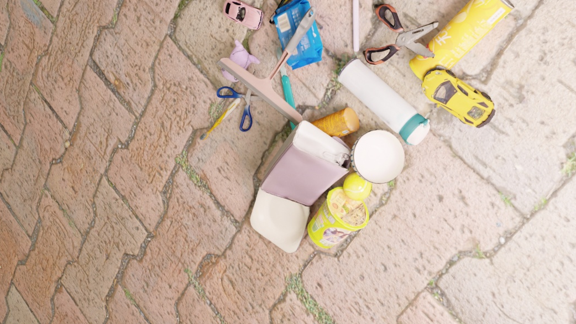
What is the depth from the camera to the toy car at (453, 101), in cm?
98.8
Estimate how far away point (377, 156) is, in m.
1.070
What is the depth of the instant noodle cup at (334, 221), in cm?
117.6
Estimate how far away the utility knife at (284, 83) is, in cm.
124.5
